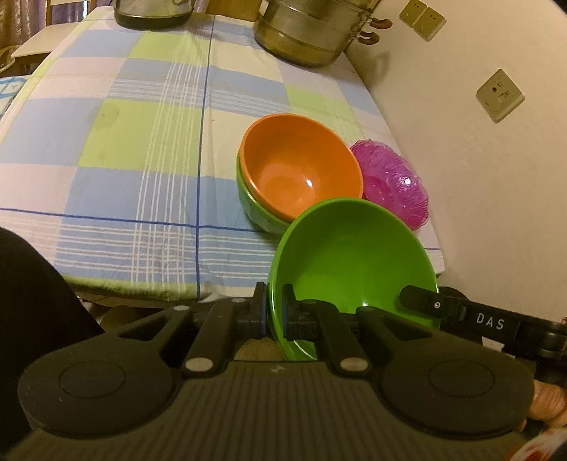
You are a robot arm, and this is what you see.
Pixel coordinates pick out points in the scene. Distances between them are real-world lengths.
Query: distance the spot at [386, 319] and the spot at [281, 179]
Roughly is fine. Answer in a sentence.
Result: The segment joining the spot at [386, 319] and the spot at [281, 179] has a length of 28 centimeters.
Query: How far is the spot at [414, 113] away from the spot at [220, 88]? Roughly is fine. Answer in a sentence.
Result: Between the spot at [414, 113] and the spot at [220, 88], the distance is 45 centimeters.
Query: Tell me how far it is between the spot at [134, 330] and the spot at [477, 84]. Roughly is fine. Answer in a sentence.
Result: The direct distance between the spot at [134, 330] and the spot at [477, 84] works out to 63 centimeters.
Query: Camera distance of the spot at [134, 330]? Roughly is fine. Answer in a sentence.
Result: Measured from the camera, the spot at [134, 330] is 7 centimeters away.
